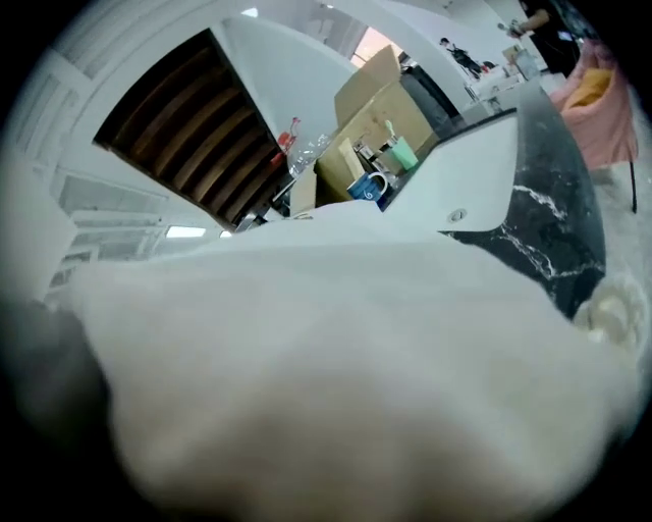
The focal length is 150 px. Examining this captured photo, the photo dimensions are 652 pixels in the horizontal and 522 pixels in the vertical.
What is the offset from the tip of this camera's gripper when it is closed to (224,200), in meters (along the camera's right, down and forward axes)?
(-1.293, -0.770, 1.531)

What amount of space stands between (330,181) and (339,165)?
7.1cm

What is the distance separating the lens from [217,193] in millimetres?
1583

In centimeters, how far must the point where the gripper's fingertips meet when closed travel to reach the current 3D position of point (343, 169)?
47.2

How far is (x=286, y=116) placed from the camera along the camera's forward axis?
1243 millimetres

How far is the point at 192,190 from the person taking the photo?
4.279 ft

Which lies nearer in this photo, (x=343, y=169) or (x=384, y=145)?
(x=384, y=145)

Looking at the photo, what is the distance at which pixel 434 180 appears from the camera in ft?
0.860

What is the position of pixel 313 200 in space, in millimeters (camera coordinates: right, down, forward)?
(-45, -167, 428)

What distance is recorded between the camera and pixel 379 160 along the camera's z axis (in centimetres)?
41.1

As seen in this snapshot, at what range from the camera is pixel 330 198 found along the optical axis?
1.932 ft

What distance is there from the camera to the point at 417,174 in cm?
37.5

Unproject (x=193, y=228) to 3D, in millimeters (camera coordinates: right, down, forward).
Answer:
(-2547, -543, 2305)

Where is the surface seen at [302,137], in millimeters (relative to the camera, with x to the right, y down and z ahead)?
(-112, -502, 538)

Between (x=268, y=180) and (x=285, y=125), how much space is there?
813mm

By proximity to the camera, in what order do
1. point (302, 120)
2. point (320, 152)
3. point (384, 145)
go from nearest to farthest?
1. point (384, 145)
2. point (320, 152)
3. point (302, 120)

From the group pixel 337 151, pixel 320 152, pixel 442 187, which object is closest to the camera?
pixel 442 187

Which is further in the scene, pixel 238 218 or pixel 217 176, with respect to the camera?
pixel 238 218

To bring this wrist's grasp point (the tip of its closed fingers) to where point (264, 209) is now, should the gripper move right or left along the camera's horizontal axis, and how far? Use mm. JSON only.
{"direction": "left", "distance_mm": 571}

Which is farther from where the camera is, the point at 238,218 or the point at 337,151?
the point at 238,218

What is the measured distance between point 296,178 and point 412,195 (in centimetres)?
49.9

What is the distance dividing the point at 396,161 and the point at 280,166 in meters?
2.071

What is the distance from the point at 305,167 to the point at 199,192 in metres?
1.627

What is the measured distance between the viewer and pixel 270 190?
2111mm

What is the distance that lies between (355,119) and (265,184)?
6.522ft

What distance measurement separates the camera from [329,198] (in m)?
0.591
